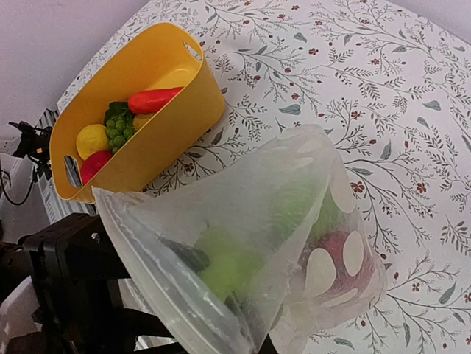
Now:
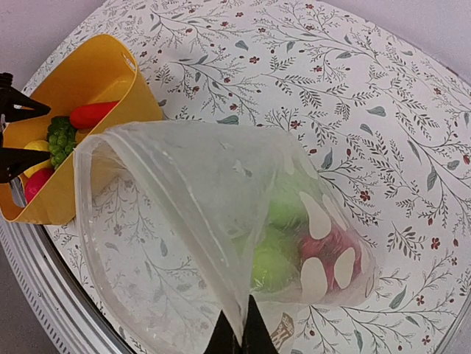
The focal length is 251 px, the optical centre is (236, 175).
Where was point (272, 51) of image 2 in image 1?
[330, 44]
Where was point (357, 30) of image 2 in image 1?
[410, 25]
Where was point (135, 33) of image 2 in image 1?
[191, 24]
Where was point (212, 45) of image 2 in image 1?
[270, 36]
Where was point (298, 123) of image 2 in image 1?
[358, 114]
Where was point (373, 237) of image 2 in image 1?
[428, 230]
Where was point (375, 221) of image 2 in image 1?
[430, 214]
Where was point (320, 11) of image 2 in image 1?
[374, 5]
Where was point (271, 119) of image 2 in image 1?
[332, 109]
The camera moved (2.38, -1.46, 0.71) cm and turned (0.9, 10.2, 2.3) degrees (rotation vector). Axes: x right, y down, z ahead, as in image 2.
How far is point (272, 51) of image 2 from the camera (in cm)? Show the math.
Match in image 1: (330, 44)
Lens distortion: too large to triangulate
Depth ≈ 39.2 cm
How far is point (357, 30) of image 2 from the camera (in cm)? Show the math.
Match in image 1: (410, 25)
Lens distortion: too large to triangulate
Depth ≈ 38.1 cm
